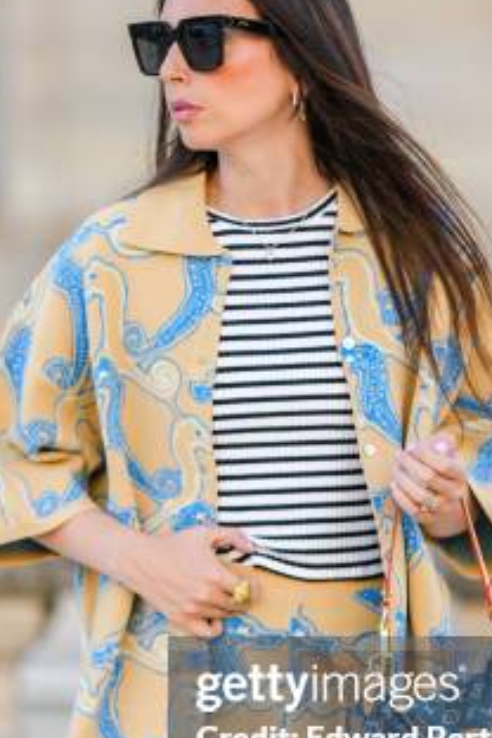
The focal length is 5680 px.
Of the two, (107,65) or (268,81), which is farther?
(107,65)

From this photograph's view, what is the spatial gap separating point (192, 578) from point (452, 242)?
628mm

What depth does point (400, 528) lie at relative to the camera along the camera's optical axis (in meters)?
6.06

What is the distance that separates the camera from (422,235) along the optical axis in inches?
249

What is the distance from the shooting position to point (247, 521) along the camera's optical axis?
20.0 ft

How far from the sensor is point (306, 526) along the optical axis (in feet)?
20.1

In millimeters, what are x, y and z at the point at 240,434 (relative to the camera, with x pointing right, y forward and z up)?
(-6, 6134, -70)

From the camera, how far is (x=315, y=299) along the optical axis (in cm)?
621

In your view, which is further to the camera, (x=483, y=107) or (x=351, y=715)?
(x=483, y=107)

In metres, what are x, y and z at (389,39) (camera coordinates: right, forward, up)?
(0.62, 24.74, 1.44)

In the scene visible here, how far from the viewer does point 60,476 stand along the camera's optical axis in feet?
20.6

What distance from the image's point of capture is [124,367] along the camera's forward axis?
6216 mm

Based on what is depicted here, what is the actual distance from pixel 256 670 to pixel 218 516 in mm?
194

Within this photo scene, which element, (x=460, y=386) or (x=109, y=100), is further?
(x=109, y=100)

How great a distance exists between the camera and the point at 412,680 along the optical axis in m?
5.94

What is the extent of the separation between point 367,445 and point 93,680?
0.40 m

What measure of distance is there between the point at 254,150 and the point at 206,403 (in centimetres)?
34

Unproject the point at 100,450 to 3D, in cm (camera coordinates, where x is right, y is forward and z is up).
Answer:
(-17, 647, -9)

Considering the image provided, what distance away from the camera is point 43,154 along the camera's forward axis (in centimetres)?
2754

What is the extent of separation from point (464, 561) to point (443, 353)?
0.30 m

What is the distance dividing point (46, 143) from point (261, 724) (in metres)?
21.6
